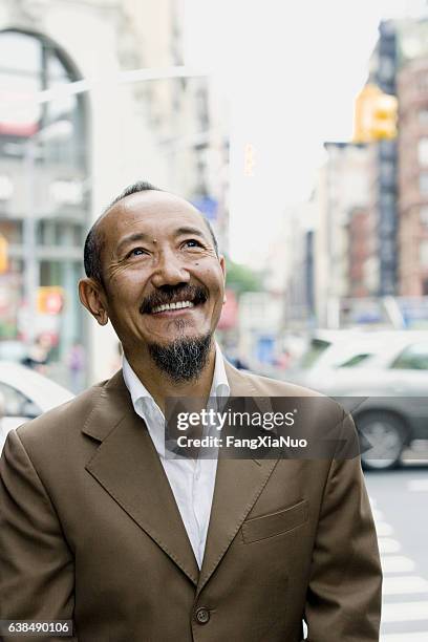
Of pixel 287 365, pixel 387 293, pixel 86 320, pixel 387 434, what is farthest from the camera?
pixel 387 293

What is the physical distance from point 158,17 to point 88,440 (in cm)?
2693

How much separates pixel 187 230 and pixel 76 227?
20.5 m

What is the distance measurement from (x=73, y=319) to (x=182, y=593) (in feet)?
66.4

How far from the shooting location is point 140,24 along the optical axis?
23109 millimetres

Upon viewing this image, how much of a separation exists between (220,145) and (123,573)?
687 inches

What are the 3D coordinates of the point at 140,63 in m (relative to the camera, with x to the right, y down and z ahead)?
(-2.01, -6.99, 21.98)

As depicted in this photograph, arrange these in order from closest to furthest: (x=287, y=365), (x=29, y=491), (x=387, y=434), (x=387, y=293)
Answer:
(x=29, y=491) < (x=387, y=434) < (x=287, y=365) < (x=387, y=293)

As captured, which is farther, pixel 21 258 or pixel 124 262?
pixel 21 258

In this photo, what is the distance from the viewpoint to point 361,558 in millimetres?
1572

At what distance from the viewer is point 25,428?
5.19 ft

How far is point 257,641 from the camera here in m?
1.53

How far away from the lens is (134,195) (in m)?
1.59

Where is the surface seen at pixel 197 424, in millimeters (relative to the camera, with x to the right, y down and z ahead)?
(-32, 205, 1605)

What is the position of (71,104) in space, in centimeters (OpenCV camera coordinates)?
(-364, -555, 2077)

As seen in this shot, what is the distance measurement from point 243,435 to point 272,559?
0.79 feet

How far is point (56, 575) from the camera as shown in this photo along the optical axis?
1.52 metres

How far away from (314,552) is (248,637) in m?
0.21

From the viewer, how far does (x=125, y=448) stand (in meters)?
1.56

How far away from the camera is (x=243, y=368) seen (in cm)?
875

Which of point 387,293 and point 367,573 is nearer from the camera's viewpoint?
point 367,573

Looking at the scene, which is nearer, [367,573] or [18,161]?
[367,573]

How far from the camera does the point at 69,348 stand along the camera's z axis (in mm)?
21406
